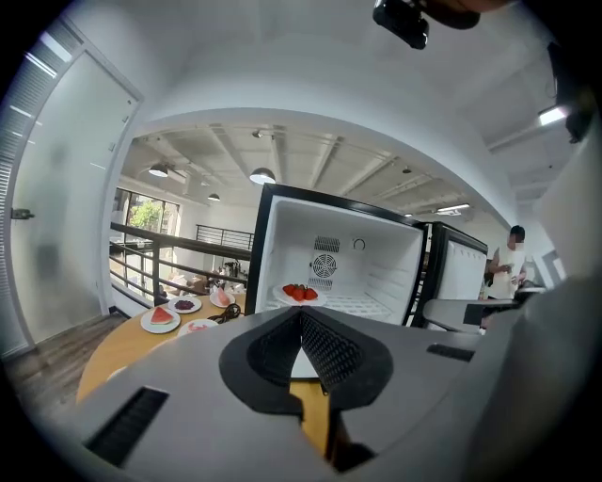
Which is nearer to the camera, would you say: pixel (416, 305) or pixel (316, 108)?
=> pixel (416, 305)
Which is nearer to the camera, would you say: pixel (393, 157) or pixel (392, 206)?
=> pixel (393, 157)
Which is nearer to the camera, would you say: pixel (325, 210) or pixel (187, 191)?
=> pixel (325, 210)
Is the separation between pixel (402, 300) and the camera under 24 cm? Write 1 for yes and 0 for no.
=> 0
